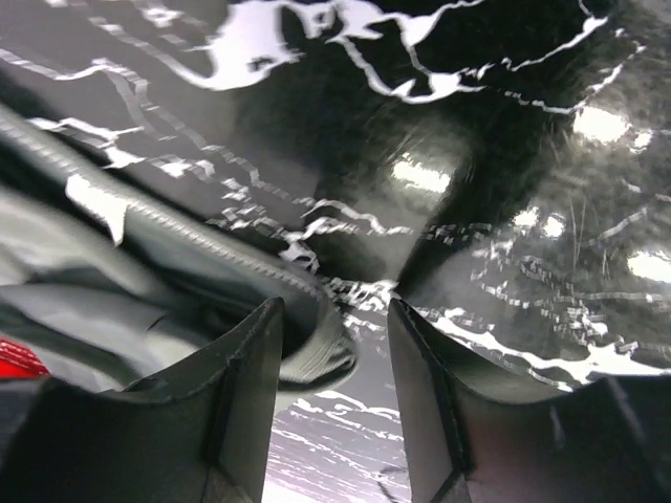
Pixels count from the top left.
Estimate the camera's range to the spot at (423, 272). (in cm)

Close to 13.3cm.

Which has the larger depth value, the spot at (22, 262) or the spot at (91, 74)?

The spot at (22, 262) sits farther back.

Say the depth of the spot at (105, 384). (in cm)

24.8cm from the camera.

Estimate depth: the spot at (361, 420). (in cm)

Roughly 28.4cm from the viewpoint.

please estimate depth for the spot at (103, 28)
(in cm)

9.8cm, roughly.

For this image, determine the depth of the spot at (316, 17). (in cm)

8.0cm.

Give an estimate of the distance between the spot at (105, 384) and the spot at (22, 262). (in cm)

My estimate is 8.7cm.

